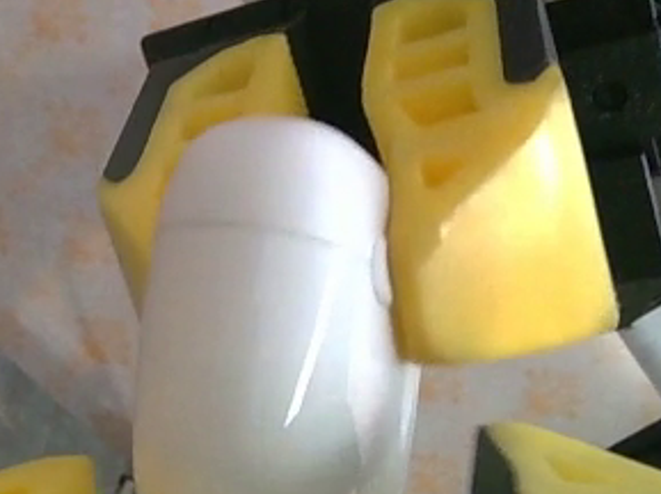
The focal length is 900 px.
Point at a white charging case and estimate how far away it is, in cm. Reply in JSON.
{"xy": [275, 392], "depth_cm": 8.2}
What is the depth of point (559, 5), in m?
0.164
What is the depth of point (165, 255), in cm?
9.3
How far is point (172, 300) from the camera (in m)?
0.089
